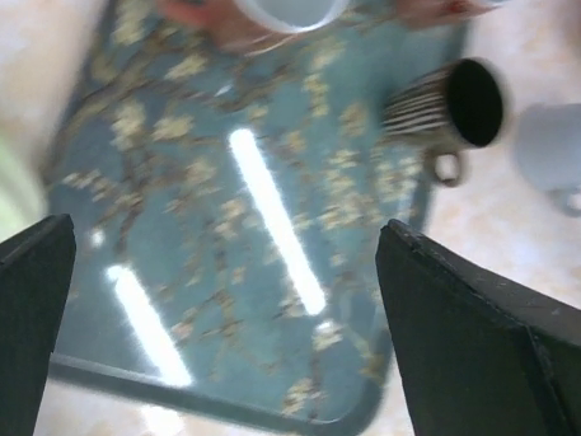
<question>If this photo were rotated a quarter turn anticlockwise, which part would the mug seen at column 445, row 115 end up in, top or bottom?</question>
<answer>Top.</answer>
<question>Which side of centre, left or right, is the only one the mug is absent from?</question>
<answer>Left.</answer>
